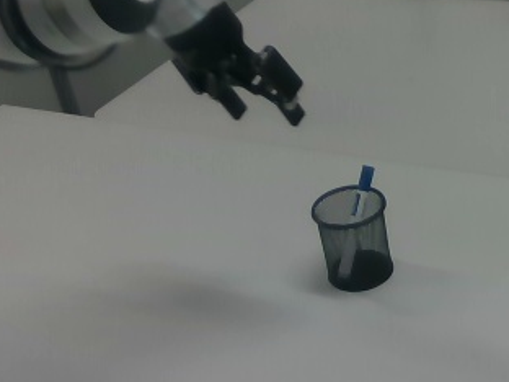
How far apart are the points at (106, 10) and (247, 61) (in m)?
0.209
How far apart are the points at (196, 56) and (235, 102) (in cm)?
13.6
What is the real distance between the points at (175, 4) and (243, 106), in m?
0.214
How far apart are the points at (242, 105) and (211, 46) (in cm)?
15.2
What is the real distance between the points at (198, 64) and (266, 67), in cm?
7.0
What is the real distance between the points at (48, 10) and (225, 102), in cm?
29.9
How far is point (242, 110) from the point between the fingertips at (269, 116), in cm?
4.4
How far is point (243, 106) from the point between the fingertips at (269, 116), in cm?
4.5
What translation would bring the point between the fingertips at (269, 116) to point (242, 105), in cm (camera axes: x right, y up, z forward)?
-3.5, 1.6, 2.4
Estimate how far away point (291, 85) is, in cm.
104.0
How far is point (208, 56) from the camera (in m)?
1.004
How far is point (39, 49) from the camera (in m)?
0.880
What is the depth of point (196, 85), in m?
1.110
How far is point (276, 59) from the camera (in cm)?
101.8
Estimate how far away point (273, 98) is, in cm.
105.1
